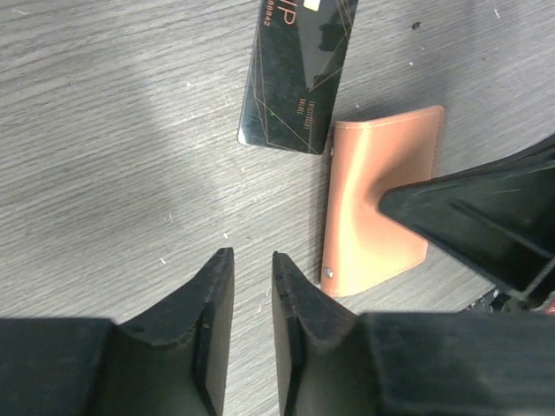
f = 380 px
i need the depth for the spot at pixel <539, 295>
0.178 meters.
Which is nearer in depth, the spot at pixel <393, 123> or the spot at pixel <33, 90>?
The spot at pixel <33, 90>.
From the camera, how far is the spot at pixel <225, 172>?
0.191 meters.
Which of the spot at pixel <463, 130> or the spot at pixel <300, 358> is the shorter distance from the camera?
The spot at pixel <300, 358>.
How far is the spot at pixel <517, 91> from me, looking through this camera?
0.290 meters.
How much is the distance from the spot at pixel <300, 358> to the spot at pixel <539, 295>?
0.159 meters.
